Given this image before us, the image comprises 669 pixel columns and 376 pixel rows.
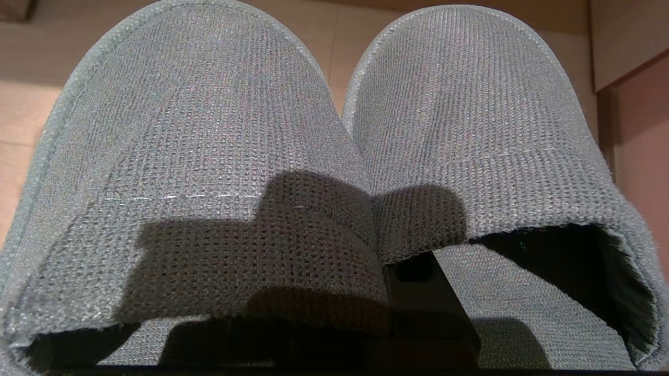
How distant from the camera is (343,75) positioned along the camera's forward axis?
0.668 m

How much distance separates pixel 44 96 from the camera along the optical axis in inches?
25.17

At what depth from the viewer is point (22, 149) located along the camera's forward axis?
2.034 ft

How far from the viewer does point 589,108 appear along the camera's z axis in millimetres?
676

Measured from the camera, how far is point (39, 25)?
665 millimetres

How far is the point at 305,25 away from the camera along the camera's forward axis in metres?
0.685

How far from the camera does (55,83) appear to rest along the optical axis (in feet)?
2.115

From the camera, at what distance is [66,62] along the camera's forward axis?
0.653 metres

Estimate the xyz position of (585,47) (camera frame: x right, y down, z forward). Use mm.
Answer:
(521, -294, 695)

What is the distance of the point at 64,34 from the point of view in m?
0.663
